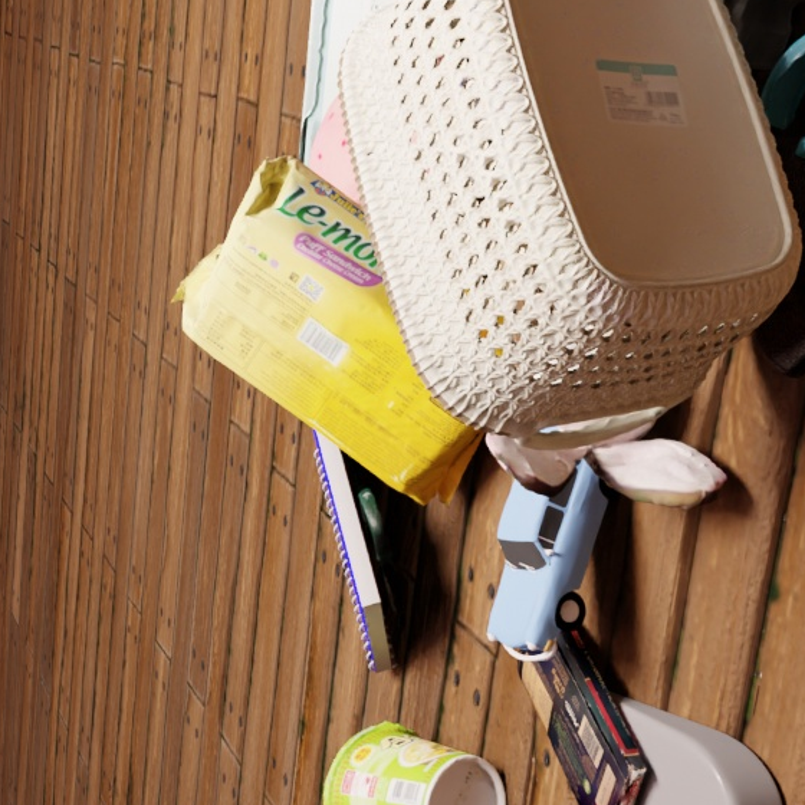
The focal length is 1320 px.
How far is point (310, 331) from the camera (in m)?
0.866
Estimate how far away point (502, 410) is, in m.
0.807
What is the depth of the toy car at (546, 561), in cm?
79.3
